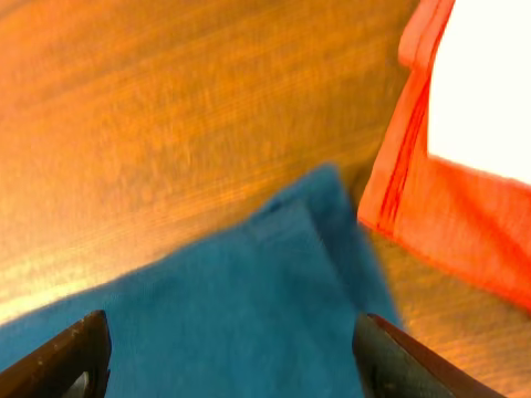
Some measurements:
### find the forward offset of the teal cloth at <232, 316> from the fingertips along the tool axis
4.9 cm or so.

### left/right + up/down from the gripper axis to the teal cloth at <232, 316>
Go 0.3 cm left and 4.1 cm down.

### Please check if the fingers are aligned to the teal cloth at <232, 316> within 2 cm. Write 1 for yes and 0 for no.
0

